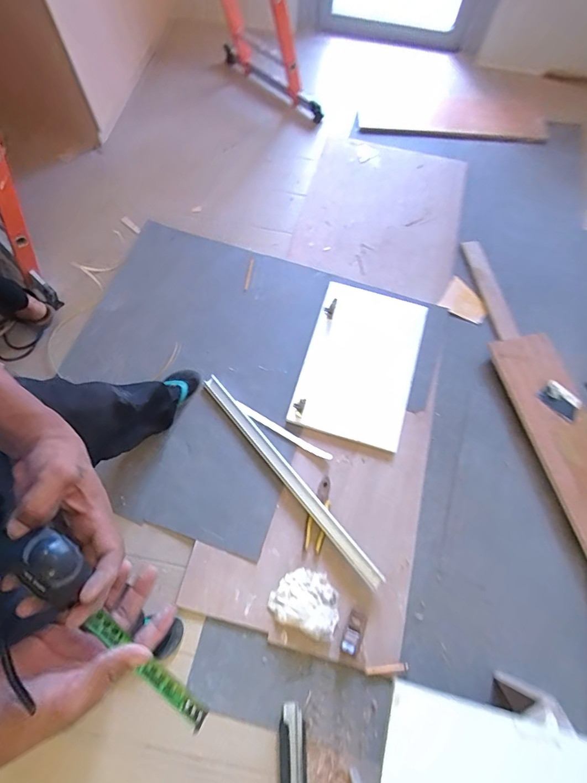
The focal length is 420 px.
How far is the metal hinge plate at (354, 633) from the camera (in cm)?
105.3
